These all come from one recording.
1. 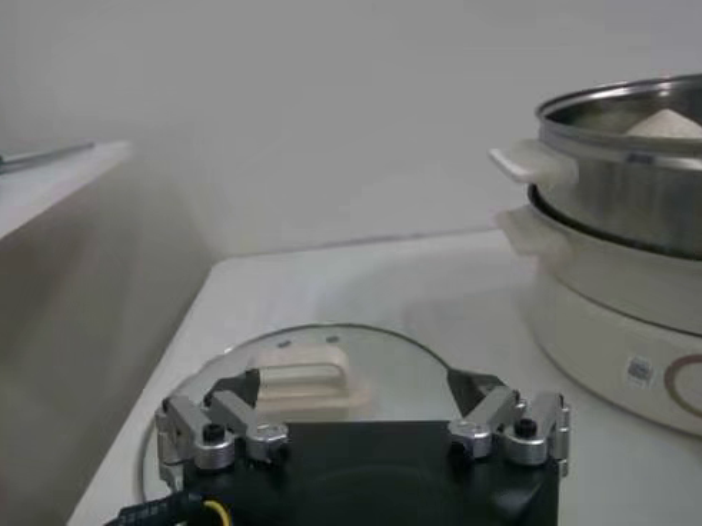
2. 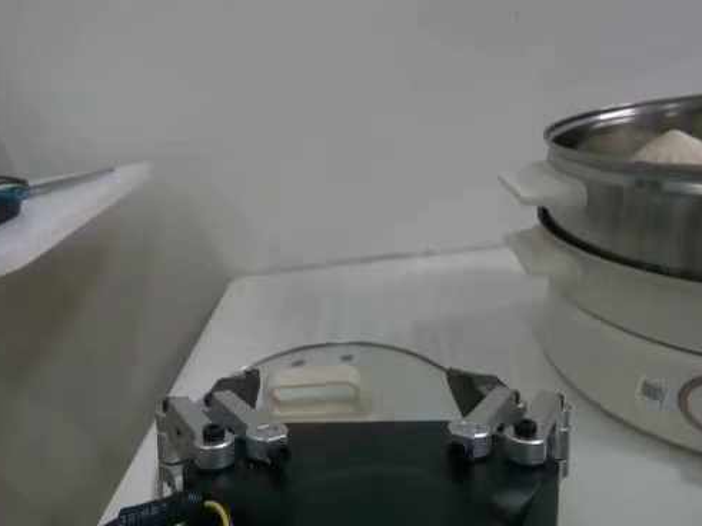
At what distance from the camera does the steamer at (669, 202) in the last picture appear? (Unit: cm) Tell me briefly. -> Estimated at 29.4 centimeters.
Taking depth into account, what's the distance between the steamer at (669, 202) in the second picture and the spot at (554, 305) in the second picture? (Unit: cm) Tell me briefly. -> 15.4 centimeters
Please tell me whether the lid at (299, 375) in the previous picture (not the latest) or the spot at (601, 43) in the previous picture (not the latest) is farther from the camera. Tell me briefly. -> It would be the spot at (601, 43) in the previous picture (not the latest).
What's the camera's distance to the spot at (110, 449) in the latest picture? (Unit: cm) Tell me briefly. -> I'd say 90.3 centimeters.
